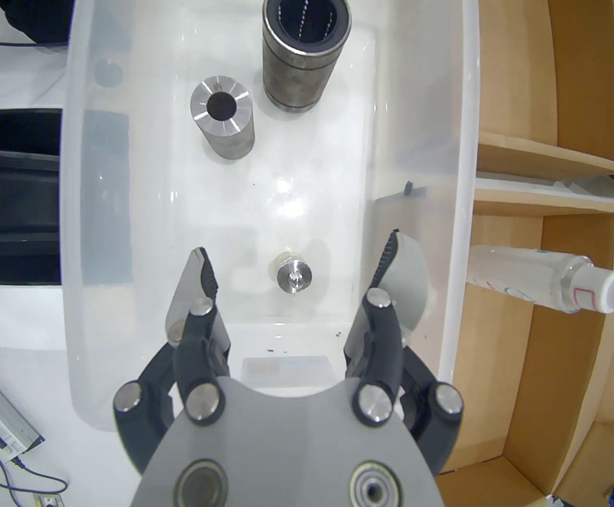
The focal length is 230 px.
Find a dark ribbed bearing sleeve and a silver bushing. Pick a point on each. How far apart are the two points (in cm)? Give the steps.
Dark ribbed bearing sleeve: at (299, 53), depth ~ 12.5 cm
Silver bushing: at (222, 115), depth ~ 14.8 cm
Gap in the image plane ~ 5.6 cm
Depth gap = 14.8 - 12.5 = 2.3 cm
Straight-line distance = sqrt(gap in the image plane**2 + depth gap**2) = sqrt(5.6**2 + 2.3**2) = 6.1 cm
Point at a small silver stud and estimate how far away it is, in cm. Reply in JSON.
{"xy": [294, 277], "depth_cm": 15.6}
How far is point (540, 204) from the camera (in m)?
0.155
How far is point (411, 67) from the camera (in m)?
0.155
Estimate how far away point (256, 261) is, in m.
0.202
